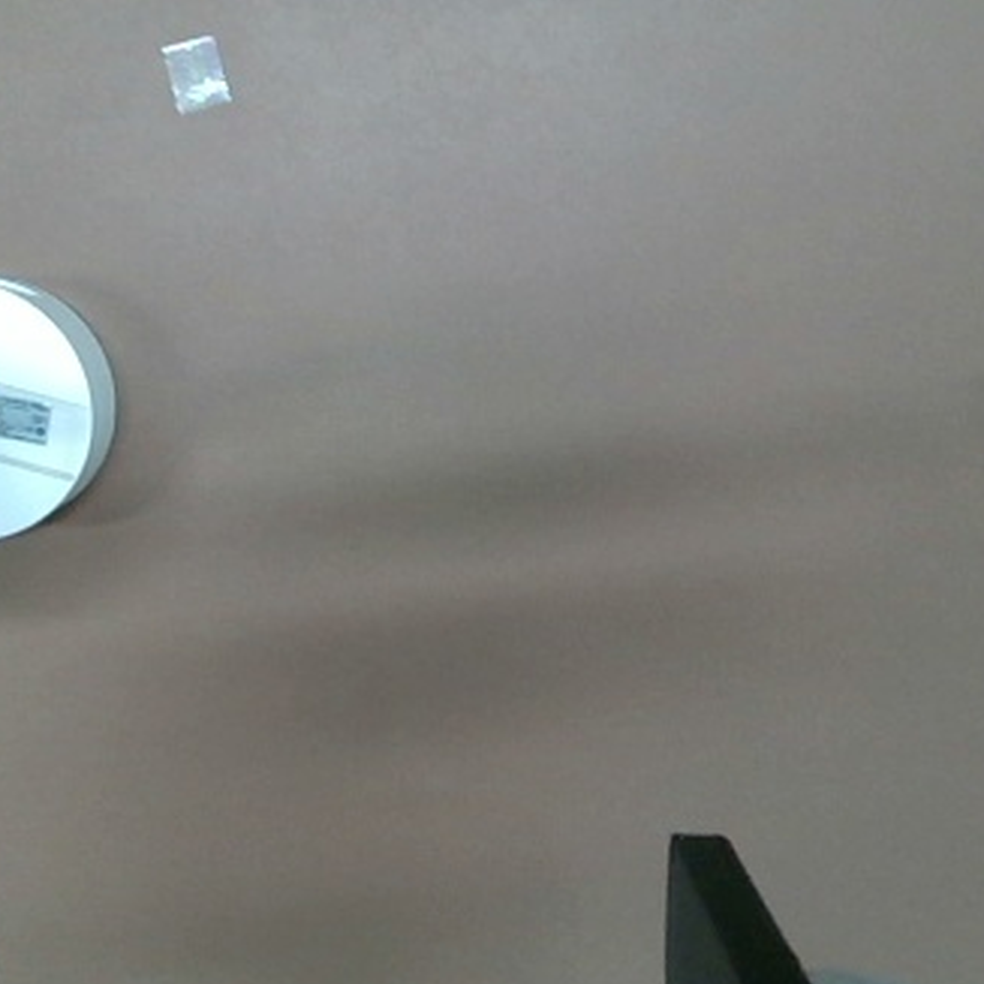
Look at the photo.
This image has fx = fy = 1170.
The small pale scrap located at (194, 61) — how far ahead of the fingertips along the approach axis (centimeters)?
Around 37.2 centimeters forward.
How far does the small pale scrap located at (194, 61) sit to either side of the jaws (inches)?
3.2 inches to the left, approximately.
